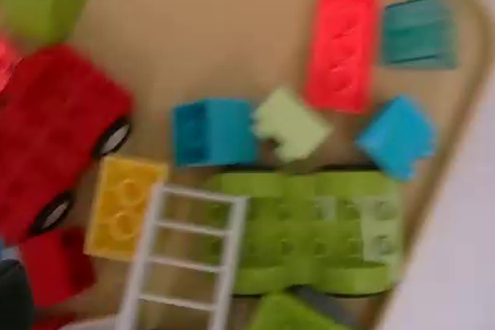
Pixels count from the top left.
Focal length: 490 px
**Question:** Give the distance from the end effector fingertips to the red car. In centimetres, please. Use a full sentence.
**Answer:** The distance from the fingertips to the red car is 18.4 cm.

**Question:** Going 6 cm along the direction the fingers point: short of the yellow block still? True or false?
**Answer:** true

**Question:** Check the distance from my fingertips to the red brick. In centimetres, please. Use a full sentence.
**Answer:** The separation between the fingertips and the red brick measures 17.4 cm.

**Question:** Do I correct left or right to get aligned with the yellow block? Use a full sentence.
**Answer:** To bring the tool in line with the yellow block, nudge it left.

